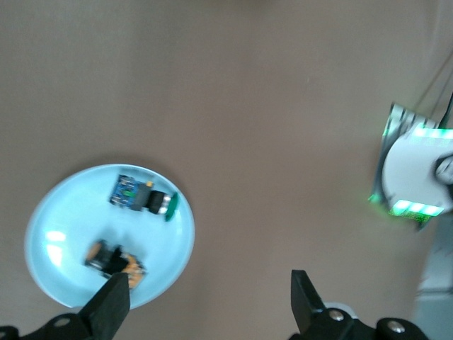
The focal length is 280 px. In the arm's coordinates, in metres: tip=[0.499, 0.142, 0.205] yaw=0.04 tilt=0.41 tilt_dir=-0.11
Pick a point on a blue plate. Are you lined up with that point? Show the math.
Blue plate: at (74, 216)
Where the gripper would land: (159, 204)
Offset right in the image ≈ -0.095 m
Offset up in the image ≈ -0.008 m
Image right, in the arm's axes = (cos(yaw), sin(yaw)) = (cos(0.04), sin(0.04)) = (0.999, 0.040)
Image up, in the arm's axes = (-sin(yaw), cos(yaw)) = (-0.040, 0.999)
Move = offset right × image right + offset up × image up = -0.095 × (0.999, 0.040) + (-0.008) × (-0.040, 0.999) = (-0.095, -0.012) m
Goal = tip + move = (0.499, 0.142) + (-0.095, -0.012) = (0.404, 0.130) m
Length of the move = √((-0.095)² + (-0.012)²) = 0.096 m
Lined up (within 0.02 m)? 0.096 ≥ 0.02, so no
